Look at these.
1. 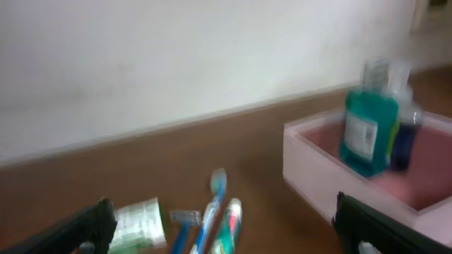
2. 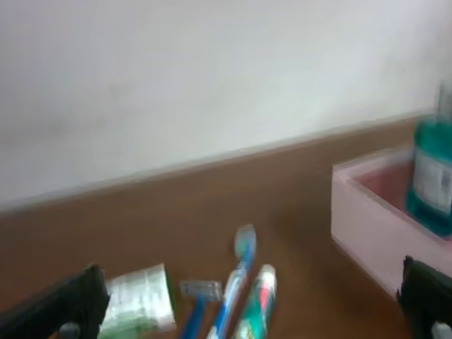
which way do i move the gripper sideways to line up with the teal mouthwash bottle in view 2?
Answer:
right
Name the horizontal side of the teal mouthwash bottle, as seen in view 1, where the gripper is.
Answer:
left
